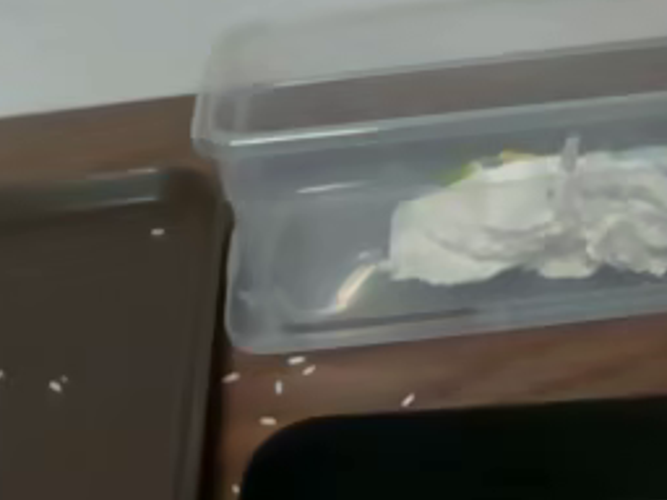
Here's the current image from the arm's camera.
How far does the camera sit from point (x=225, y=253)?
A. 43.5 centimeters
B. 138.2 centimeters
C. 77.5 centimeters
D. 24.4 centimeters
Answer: A
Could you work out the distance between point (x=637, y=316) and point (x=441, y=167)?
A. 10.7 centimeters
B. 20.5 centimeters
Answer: A
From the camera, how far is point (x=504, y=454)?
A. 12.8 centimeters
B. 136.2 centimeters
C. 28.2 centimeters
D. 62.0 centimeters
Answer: C
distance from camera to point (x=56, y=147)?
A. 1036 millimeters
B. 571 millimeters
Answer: B
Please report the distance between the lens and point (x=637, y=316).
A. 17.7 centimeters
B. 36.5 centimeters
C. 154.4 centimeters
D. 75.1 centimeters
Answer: B
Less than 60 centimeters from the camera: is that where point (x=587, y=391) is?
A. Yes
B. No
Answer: A
